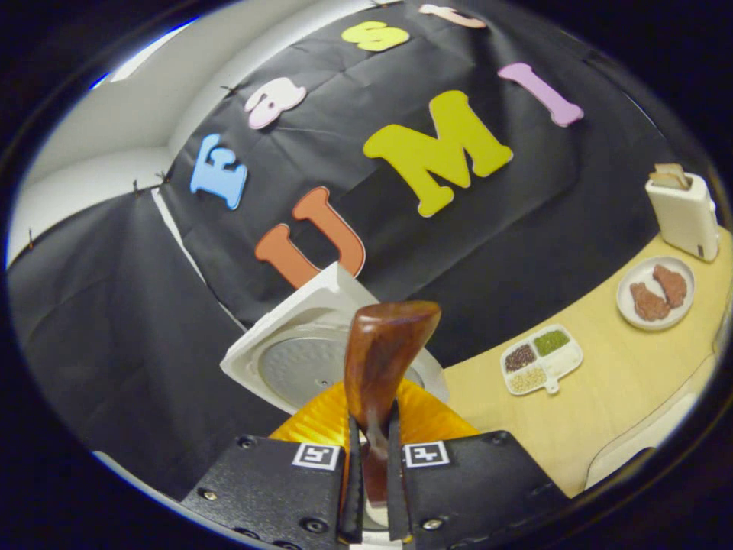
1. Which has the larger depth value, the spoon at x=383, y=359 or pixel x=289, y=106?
pixel x=289, y=106
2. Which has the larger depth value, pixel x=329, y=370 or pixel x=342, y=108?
pixel x=342, y=108
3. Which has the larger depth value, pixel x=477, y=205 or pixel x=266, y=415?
pixel x=266, y=415
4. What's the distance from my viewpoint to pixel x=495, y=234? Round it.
60 centimeters
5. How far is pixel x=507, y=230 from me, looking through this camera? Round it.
59 centimeters
